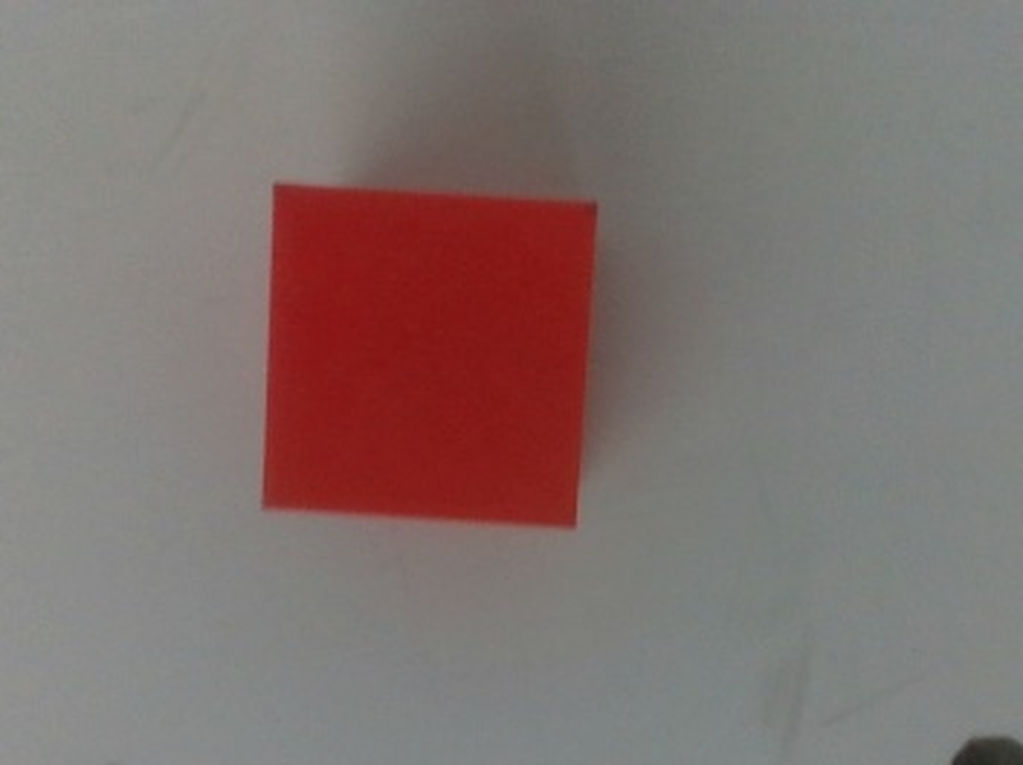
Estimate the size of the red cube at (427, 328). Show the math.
Actual size ≈ 4.7 cm
Opposite edges: (418, 515), (435, 194)
Apparent size = √((435 − 418)² + (515 − 194)²) = 321 px
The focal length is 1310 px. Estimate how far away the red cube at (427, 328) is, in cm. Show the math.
Distance from the camera = focal length × actual size / apparent size = 1310 × 4.7 / 321 = 19.2 cm
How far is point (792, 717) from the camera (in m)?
0.25
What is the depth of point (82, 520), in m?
0.25
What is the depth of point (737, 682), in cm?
25.2
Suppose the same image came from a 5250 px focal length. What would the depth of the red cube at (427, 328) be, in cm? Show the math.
Distance from the camera = focal length × actual size / apparent size = 5250 × 4.7 / 321 = 76.9 cm
